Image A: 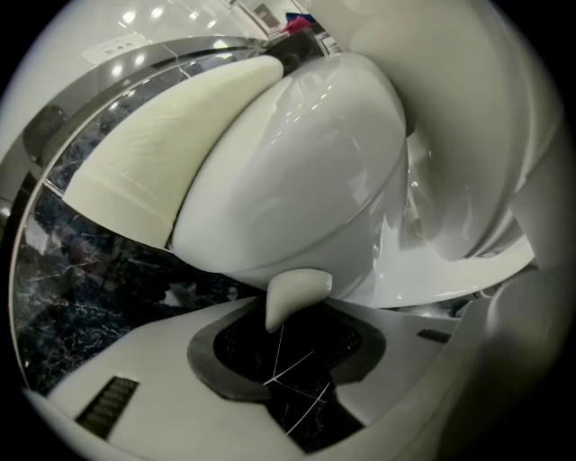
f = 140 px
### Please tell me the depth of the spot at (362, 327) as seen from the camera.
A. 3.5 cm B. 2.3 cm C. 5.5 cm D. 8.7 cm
C.

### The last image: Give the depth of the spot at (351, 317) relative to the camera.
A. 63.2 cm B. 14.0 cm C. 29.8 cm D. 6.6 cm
D.

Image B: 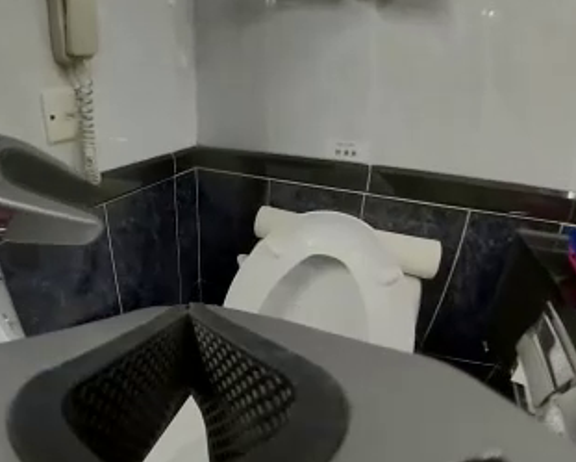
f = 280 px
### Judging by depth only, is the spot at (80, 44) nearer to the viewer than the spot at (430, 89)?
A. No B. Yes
B.

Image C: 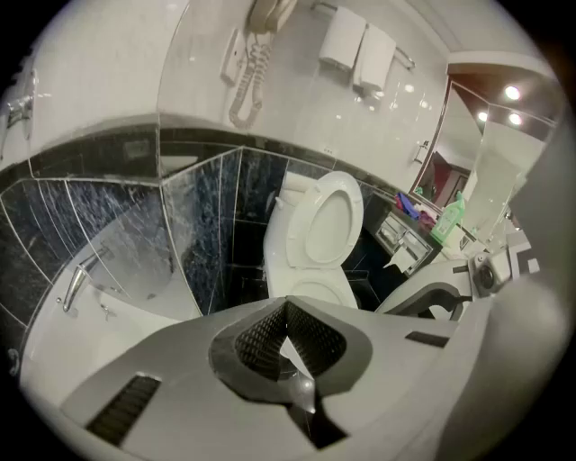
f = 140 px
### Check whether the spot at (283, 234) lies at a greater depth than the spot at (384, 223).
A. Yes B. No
B.

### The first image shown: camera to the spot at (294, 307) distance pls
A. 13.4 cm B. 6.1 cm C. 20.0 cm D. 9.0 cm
D.

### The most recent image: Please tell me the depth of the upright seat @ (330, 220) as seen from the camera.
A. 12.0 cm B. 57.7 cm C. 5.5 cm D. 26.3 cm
B.

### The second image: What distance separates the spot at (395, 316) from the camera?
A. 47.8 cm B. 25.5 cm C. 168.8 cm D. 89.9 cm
A.

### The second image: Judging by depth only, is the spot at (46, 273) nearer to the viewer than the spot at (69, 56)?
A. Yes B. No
B.

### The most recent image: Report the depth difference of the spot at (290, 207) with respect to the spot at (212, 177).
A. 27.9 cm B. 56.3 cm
A.

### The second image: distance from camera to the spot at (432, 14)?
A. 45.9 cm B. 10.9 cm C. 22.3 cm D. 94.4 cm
A.

